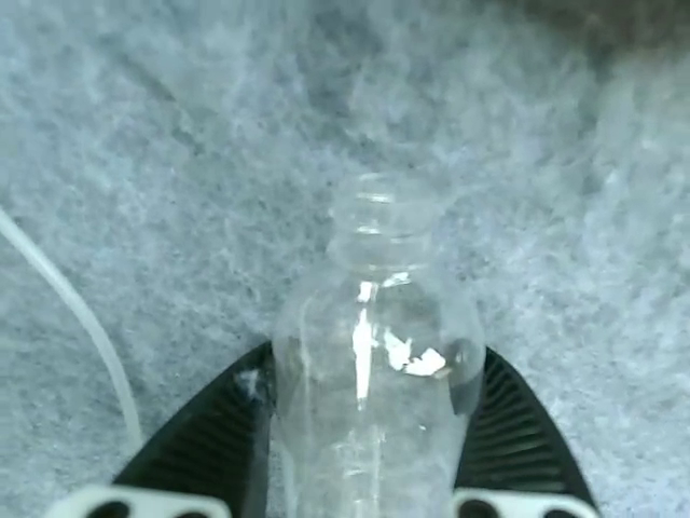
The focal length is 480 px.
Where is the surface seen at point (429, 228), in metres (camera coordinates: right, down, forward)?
(0.015, -0.006, 0.100)

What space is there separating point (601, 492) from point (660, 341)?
0.177ft

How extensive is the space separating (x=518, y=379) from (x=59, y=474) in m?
0.136

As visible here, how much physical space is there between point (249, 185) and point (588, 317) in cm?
8.1

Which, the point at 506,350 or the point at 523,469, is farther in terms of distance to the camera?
the point at 506,350

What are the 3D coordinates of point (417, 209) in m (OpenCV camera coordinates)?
(0.012, -0.010, 0.098)

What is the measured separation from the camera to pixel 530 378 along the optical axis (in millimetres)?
121

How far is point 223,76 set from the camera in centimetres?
9.0

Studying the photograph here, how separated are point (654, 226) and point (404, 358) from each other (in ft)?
0.192

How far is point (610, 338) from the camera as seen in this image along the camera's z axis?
114mm

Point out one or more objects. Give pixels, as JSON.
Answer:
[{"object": "clear bottle", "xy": [372, 366]}]

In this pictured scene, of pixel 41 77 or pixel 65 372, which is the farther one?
pixel 65 372

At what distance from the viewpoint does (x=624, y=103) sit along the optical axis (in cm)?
8.9

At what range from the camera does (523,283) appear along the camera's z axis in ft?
0.355

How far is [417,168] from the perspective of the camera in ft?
0.318

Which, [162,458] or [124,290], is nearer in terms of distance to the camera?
[162,458]

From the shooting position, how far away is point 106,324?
120mm

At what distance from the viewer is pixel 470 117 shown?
0.092 metres
